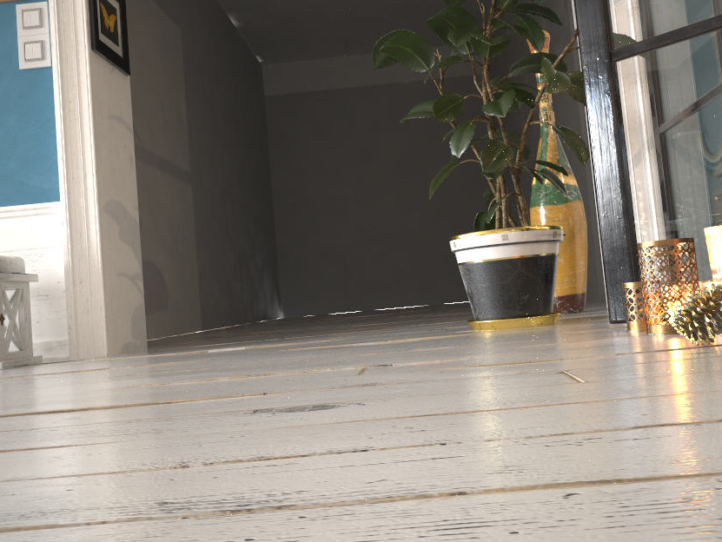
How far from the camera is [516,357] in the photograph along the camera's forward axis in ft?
4.37

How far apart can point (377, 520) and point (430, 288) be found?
8.43 meters

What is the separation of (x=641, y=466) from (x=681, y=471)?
0.09 feet

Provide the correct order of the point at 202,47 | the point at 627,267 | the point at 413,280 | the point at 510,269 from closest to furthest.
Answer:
1. the point at 627,267
2. the point at 510,269
3. the point at 202,47
4. the point at 413,280

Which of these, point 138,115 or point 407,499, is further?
point 138,115

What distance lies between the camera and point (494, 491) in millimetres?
469

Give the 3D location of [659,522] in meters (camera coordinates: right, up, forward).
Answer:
(0.15, -0.12, 0.38)

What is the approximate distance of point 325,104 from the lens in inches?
354

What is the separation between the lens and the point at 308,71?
29.6ft

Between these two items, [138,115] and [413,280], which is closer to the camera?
[138,115]

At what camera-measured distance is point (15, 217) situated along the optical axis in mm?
2972

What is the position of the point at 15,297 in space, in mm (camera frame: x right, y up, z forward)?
(-1232, -93, 2787)

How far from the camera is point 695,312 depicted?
123 centimetres

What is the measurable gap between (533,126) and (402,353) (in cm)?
470

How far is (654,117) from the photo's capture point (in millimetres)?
1765

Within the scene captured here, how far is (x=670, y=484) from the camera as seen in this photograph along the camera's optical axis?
45 centimetres

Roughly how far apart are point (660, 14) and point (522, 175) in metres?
5.17

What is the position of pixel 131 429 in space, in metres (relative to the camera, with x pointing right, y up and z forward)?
(-0.26, -0.18, 0.89)

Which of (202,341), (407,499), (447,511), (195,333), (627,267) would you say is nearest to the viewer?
(447,511)

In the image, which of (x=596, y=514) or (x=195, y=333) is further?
(x=195, y=333)

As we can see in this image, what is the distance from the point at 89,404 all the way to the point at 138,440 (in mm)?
415

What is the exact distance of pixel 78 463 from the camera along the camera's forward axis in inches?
27.7

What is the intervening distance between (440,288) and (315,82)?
2.83 metres
